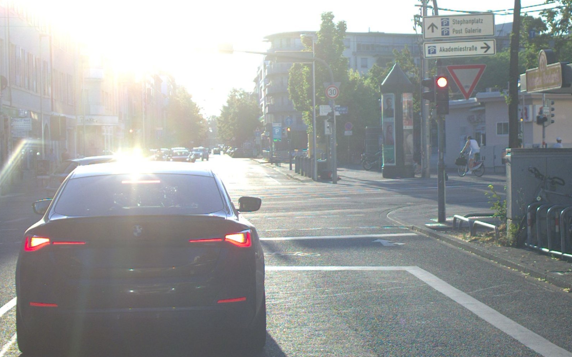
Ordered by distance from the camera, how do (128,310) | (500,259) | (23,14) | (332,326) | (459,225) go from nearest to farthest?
(128,310)
(332,326)
(500,259)
(459,225)
(23,14)

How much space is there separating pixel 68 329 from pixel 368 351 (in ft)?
7.57

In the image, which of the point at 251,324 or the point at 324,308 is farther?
the point at 324,308

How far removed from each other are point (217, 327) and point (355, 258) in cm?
937

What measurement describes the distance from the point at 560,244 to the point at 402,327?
6431mm

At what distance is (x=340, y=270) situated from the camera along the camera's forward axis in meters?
15.8

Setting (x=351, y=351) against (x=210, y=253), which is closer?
(x=210, y=253)

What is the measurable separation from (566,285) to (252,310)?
662cm

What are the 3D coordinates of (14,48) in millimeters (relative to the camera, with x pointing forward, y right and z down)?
(59880, -13232, -6313)

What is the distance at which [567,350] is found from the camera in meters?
9.47

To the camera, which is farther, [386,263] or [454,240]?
[454,240]

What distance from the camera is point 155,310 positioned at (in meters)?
8.33

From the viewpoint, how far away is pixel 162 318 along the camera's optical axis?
834 cm

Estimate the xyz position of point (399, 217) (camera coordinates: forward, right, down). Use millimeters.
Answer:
(28109, 2612, 887)

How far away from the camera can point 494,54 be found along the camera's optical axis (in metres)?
25.4

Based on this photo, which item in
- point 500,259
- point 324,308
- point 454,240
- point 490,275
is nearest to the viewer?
point 324,308

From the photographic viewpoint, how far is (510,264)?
16.9 metres

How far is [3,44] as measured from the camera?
5709 centimetres

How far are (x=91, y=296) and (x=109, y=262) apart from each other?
0.26m

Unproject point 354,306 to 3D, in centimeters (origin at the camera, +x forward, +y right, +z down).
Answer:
(1219, 68, 126)

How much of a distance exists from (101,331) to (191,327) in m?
0.62

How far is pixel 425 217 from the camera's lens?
27.4 m

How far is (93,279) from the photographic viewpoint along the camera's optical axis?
8.42m
